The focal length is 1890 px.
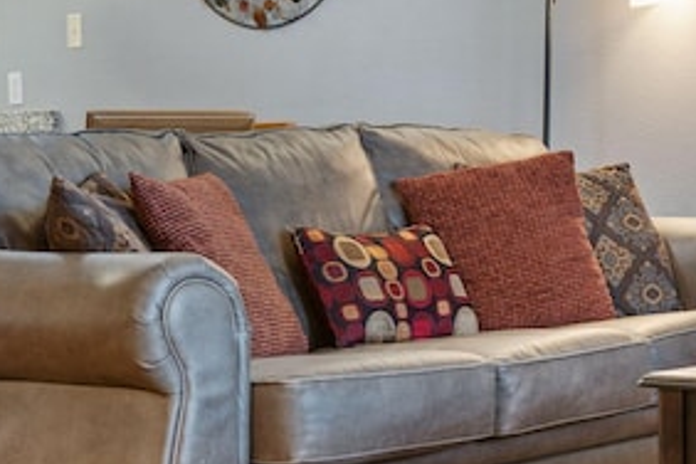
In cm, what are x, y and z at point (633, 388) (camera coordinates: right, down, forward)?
(58, 32, 384)

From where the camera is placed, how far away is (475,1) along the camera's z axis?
551 cm

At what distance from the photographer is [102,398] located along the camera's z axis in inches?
120

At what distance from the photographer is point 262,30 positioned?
6023 millimetres

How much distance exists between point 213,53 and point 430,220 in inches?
84.2

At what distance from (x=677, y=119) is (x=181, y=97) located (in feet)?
6.08

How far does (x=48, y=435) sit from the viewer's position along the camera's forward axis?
3115 mm

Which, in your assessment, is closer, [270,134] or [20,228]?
[20,228]

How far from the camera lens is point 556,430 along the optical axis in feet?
12.1

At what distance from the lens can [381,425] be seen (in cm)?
323

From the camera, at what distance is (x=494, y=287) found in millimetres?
4098

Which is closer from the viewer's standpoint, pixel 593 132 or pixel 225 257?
pixel 225 257

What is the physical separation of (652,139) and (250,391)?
2352mm

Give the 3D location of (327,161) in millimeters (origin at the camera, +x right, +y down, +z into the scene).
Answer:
(-46, -155, 4166)

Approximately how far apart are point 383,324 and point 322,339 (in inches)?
5.5

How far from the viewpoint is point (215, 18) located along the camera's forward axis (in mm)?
6149

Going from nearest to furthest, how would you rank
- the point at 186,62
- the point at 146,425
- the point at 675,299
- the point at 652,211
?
the point at 146,425, the point at 675,299, the point at 652,211, the point at 186,62

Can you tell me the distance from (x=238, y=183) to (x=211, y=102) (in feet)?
7.52

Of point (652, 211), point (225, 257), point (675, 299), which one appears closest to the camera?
point (225, 257)

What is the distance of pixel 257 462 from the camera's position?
3.09 m

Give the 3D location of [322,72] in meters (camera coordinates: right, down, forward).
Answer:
(-0.08, -0.49, 5.88)

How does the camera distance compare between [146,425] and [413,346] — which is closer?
[146,425]

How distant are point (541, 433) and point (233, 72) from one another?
8.95 ft
